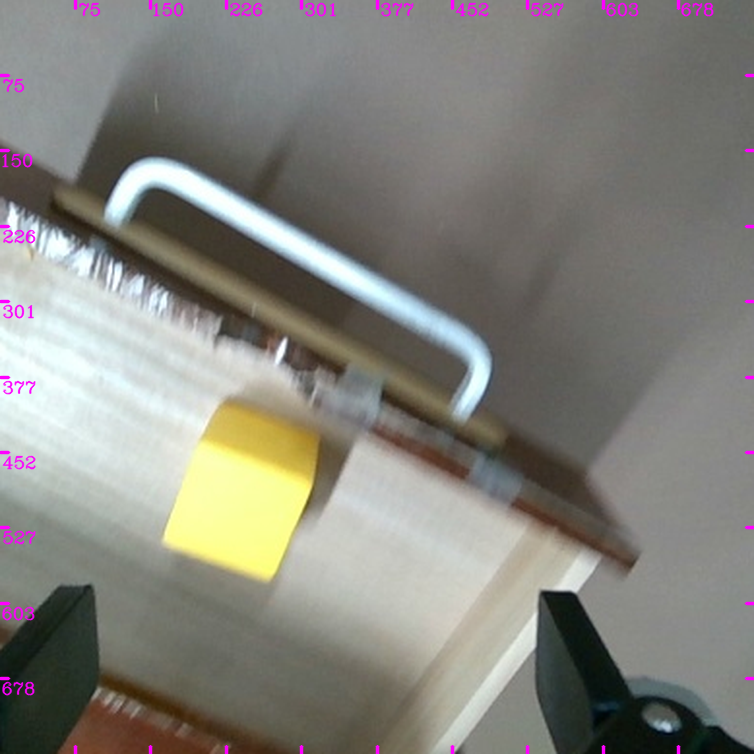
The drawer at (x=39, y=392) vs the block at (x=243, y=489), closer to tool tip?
The block is nearer.
